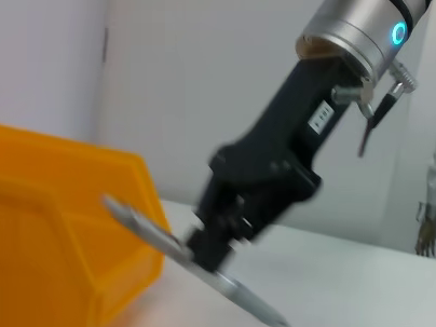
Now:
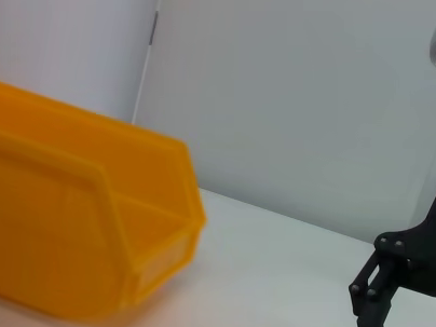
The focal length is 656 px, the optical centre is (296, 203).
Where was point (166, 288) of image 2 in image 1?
[138, 306]
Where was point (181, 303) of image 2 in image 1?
[154, 320]
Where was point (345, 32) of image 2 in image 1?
[299, 31]
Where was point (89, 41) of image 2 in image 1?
[38, 65]
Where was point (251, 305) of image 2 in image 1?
[227, 314]
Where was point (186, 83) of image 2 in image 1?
[144, 98]
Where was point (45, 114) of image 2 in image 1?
out of view
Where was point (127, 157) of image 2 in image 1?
[84, 177]
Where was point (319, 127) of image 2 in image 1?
hidden
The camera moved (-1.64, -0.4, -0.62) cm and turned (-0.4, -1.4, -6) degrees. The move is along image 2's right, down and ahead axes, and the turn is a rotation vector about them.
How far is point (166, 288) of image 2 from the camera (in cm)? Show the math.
Match in image 1: (138, 306)
Lens distortion: small
Corrected for the turn = (138, 306) rotated by (0.4, 1.4, 6) degrees = (145, 285)
Shift in x = 145 - 166 = -21 px
Pixels from centre = 145 - 296 = -151 px
Depth = (focal length · move right - pixels from centre · move ahead) / shift = (656 · (-1.64) - (-151) · (-0.62)) / (-21) = (-1075.84 - 93.62) / (-21) = -1169.46 / (-21) = 55.7 cm
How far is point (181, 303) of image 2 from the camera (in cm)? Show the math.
Match in image 1: (154, 320)
Lens distortion: small
Corrected for the turn = (154, 320) rotated by (0.4, 1.4, 6) degrees = (160, 300)
Shift in x = 160 - 181 = -21 px
Pixels from centre = 160 - 296 = -136 px
Depth = (focal length · move right - pixels from centre · move ahead) / shift = (656 · (-1.64) - (-136) · (-0.62)) / (-21) = (-1075.84 - 84.32) / (-21) = -1160.16 / (-21) = 55.2 cm
